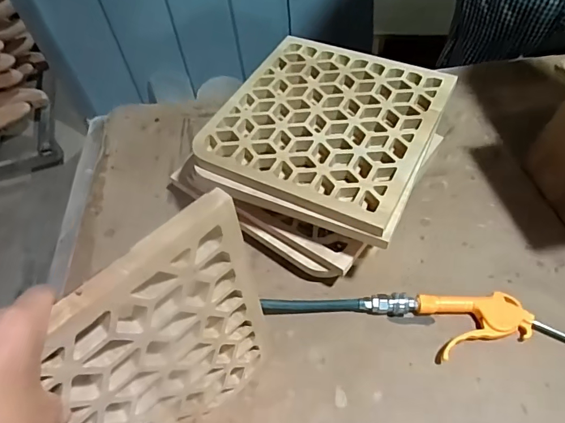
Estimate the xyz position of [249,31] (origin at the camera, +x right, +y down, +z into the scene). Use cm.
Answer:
(-14.6, -80.8, 196.6)

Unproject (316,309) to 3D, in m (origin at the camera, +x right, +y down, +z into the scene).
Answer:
(0.044, 0.126, 0.565)

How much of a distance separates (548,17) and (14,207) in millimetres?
2219

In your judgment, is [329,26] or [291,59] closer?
[291,59]

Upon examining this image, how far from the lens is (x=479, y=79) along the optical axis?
2.832ft

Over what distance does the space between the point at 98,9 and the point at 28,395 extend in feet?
6.21

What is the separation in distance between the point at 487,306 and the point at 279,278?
0.27m

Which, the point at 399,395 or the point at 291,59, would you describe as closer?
the point at 399,395

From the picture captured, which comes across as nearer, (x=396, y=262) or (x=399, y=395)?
(x=399, y=395)

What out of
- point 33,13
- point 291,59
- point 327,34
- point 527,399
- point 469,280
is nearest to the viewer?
point 527,399

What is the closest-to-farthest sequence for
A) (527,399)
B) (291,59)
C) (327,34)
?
(527,399) < (291,59) < (327,34)

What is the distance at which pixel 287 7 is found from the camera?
192.2 cm

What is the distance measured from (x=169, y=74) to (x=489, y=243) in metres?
1.73

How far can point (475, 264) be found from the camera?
606 millimetres

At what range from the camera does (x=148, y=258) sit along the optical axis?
0.29 meters

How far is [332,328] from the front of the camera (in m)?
0.55

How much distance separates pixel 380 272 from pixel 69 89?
1.97 meters

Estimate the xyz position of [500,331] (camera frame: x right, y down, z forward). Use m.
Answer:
(0.261, 0.144, 0.524)

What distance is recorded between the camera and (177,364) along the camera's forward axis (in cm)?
38.5

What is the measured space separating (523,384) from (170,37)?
1.84 metres

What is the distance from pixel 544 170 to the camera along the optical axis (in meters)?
0.66

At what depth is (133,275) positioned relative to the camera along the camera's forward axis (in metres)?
0.29

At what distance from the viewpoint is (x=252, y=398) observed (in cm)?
50.8
